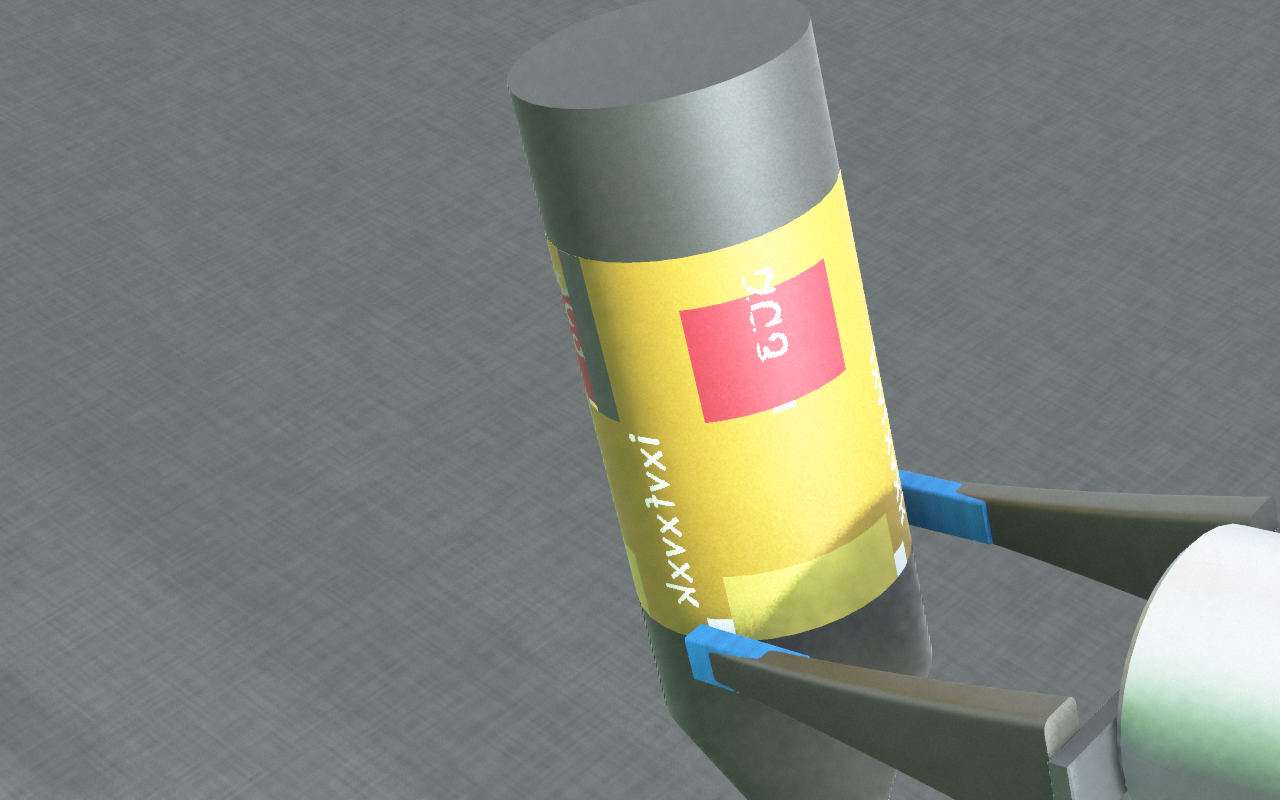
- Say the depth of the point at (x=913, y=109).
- I'd estimate 161.2 cm.
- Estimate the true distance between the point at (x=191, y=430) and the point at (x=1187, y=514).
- ~77.4 cm
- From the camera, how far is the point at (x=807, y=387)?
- It's 59.2 cm away.
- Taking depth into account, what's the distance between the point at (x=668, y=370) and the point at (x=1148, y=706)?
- Roughly 14.1 cm.
